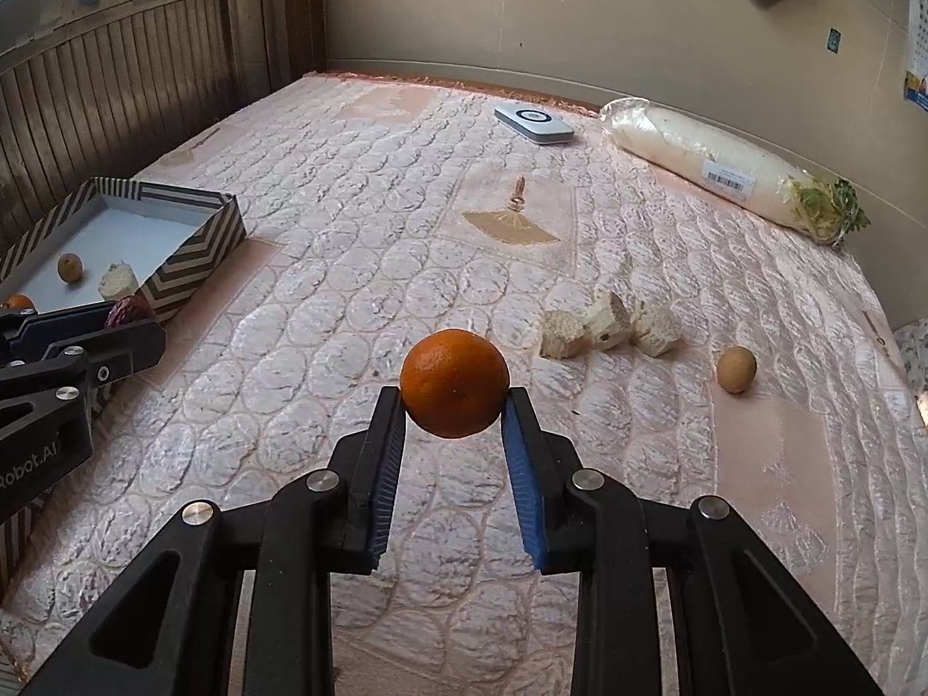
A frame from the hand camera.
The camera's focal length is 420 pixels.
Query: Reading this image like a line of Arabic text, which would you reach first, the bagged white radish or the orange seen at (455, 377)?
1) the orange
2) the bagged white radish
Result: 2
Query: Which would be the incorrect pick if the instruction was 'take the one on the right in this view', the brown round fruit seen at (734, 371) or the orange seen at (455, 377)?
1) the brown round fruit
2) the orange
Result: 2
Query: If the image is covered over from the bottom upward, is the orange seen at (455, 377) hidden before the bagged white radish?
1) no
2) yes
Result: 2
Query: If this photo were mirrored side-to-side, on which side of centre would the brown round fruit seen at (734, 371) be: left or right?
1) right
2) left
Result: 2
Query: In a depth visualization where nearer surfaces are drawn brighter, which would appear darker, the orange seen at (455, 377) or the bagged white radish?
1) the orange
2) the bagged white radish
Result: 2
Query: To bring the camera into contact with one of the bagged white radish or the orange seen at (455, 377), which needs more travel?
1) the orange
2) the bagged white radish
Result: 2
